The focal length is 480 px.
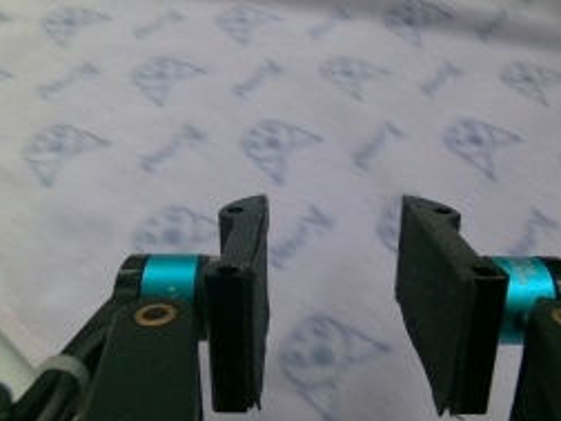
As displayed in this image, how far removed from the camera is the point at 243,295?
0.074m

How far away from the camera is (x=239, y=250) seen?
8.1cm

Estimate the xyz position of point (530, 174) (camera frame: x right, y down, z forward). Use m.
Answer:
(0.095, -0.014, 0.182)

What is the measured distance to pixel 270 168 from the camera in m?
0.177

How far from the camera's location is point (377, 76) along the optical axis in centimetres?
21.2

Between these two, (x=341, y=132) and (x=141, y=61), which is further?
(x=141, y=61)

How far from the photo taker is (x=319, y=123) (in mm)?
193

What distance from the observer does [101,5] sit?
0.236 m

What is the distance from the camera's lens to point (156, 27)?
227mm

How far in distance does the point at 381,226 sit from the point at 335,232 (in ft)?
0.054

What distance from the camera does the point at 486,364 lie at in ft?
0.244

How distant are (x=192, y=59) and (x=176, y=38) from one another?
0.67 inches

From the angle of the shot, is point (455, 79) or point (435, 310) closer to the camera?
point (435, 310)

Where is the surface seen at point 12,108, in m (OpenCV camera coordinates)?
(-0.105, -0.040, 0.190)

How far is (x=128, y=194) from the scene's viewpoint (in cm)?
16.7

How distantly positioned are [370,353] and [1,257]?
11.6cm

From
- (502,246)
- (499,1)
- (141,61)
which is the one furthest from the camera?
(499,1)

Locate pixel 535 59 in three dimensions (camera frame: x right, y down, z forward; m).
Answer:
(0.121, -0.072, 0.228)

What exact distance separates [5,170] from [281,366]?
0.119 m

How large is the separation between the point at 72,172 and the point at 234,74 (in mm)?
79

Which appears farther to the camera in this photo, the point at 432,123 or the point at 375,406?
the point at 432,123

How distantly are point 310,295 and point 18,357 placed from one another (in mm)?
83

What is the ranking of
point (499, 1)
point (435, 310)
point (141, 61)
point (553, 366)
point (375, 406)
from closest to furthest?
point (553, 366) < point (435, 310) < point (375, 406) < point (141, 61) < point (499, 1)
